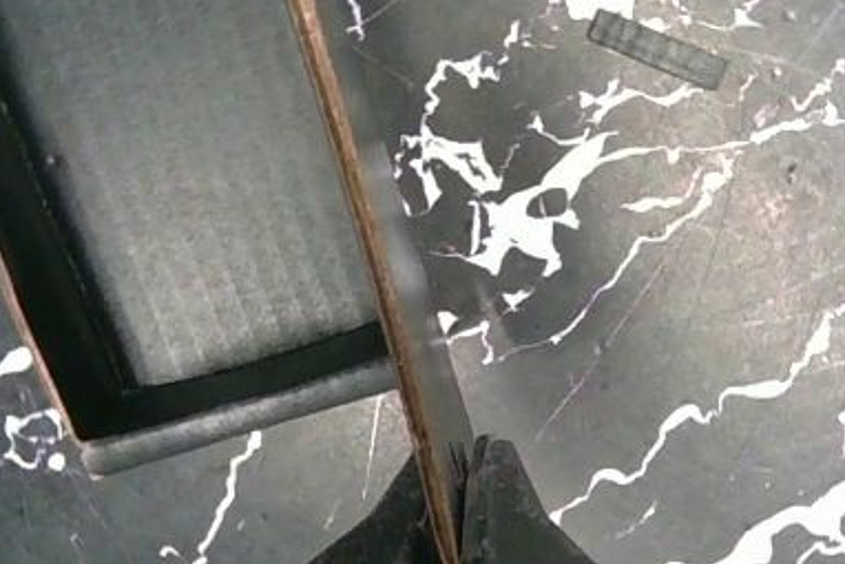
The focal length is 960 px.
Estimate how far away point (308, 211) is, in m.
0.22
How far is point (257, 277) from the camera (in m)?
0.22
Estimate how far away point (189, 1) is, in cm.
20.7
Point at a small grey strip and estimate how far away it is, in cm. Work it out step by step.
Location: (658, 49)
Opposite edges: (591, 23), (722, 76)
Apparent span = sqrt((722 - 591)^2 + (76 - 23)^2) = 141 px
True span: about 3.0 cm
Distance from the camera = focal length * true span / apparent span = 960 * 3.0 / 141 = 20.4 cm
